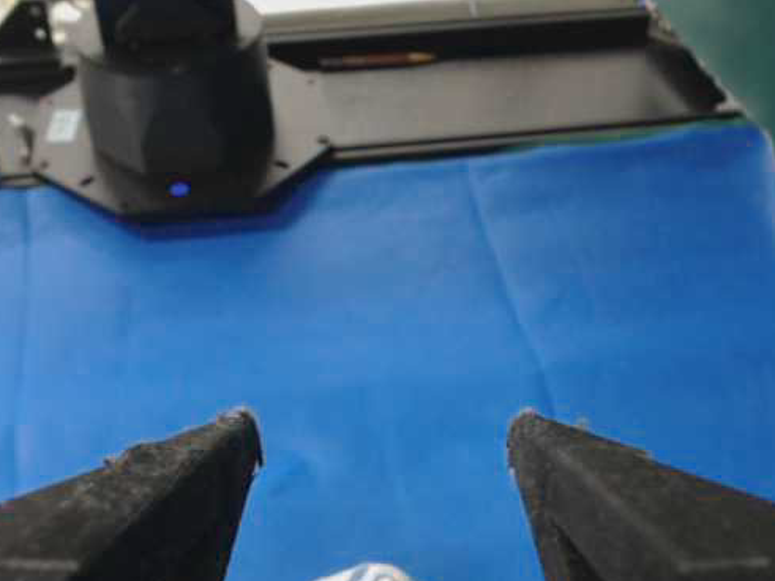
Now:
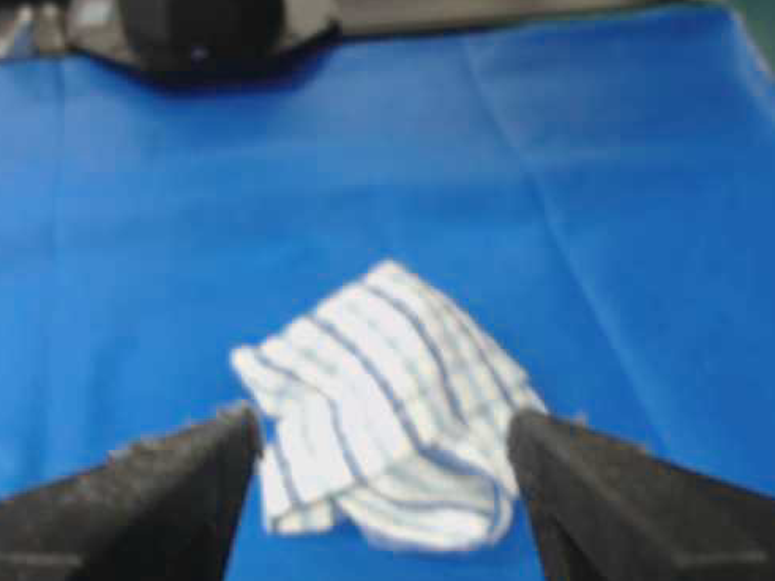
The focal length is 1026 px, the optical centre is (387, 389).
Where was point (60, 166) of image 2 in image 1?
[25, 340]
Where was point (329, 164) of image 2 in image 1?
[320, 341]
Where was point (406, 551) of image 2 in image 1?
out of view
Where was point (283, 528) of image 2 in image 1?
out of view
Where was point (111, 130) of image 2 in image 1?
[81, 286]
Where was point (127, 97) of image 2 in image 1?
[99, 238]
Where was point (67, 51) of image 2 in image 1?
[32, 179]
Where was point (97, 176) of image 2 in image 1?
[65, 354]
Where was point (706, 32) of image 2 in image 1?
[733, 155]
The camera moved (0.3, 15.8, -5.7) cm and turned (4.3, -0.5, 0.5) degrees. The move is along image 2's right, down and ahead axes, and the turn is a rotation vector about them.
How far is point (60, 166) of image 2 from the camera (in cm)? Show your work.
Same point in image 1: (25, 340)
Lens distortion: small
Corrected for the turn = (25, 340) rotated by (-4.3, 0.5, -0.5) degrees = (35, 420)
Disparity in y = 420 - 166 = 254 px
Pixels from centre = 420 - 389 = 31 px
Depth = (focal length · move down - pixels from centre · move ahead) / disparity = (1026 · 15.8 - 31 · (-5.7)) / 254 = (16210.8 - (-176.7)) / 254 = 16387.5 / 254 = 64.5 cm
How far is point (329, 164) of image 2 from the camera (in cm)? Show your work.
Same point in image 1: (320, 341)
Lens distortion: small
Corrected for the turn = (320, 341) rotated by (-4.3, 0.5, -0.5) degrees = (329, 419)
Disparity in y = 419 - 164 = 255 px
Pixels from centre = 419 - 389 = 30 px
Depth = (focal length · move down - pixels from centre · move ahead) / disparity = (1026 · 15.8 - 30 · (-5.7)) / 255 = (16210.8 - (-171)) / 255 = 16381.8 / 255 = 64.2 cm
